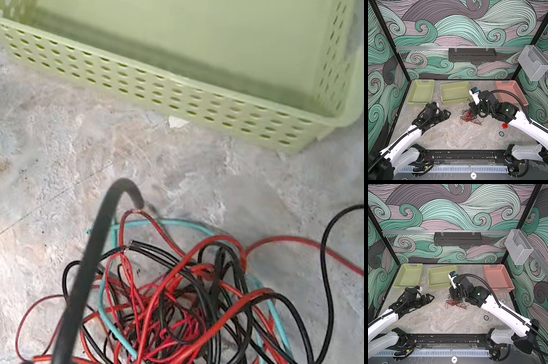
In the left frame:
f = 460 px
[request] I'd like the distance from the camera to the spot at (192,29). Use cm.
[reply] 45.5
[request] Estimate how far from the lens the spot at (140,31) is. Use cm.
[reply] 44.8
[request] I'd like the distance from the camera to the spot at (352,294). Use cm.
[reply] 41.1
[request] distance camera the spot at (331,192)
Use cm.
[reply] 43.1
